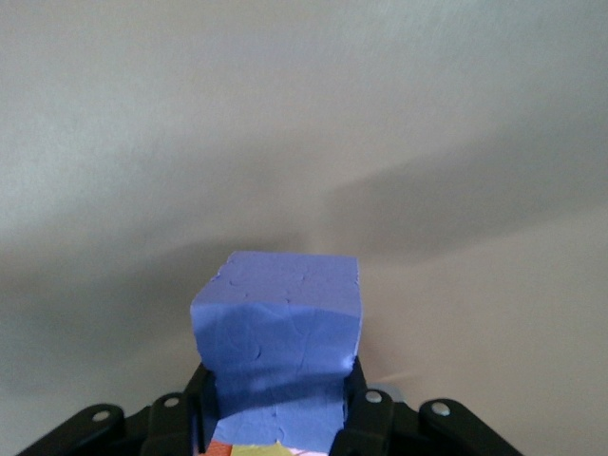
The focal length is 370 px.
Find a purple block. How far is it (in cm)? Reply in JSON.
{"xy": [277, 315], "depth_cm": 12.1}
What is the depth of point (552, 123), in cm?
24.1
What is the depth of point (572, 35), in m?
0.222
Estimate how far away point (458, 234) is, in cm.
27.2
